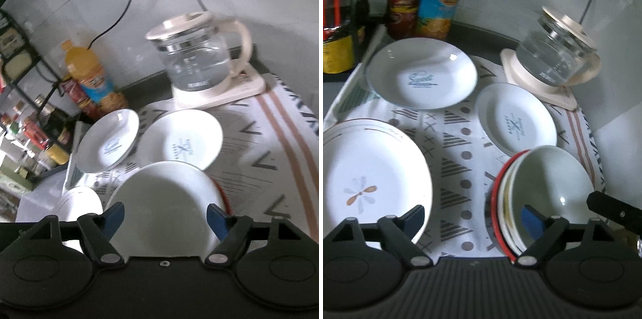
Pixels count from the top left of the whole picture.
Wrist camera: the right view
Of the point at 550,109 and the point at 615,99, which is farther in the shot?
the point at 615,99

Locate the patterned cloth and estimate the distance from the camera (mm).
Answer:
(451, 147), 286 mm

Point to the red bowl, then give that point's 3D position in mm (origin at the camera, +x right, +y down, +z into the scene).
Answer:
(497,189), at (17, 34, 204)

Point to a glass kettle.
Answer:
[557,56]

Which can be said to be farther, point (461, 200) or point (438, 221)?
point (461, 200)

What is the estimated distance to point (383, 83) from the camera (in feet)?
0.886

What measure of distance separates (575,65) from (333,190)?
0.498 m

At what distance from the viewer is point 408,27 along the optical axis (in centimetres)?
30.5

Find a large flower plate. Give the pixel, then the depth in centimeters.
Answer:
(360,182), 21.1 centimeters

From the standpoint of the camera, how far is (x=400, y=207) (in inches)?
8.61

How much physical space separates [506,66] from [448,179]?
30.9 centimetres

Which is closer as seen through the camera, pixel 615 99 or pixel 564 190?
pixel 564 190

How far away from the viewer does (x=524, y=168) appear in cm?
23.1

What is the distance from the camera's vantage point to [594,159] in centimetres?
43.4

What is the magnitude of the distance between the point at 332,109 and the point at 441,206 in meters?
0.236

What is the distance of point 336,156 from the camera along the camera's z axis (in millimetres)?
202

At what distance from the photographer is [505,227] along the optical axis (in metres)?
0.179

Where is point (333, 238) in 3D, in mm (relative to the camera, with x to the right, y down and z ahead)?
(-72, 38, 60)

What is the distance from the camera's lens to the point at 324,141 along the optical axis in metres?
0.187

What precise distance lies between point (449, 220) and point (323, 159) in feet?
0.686

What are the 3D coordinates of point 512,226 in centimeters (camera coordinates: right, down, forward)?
(3.0, 6.6, 16.9)
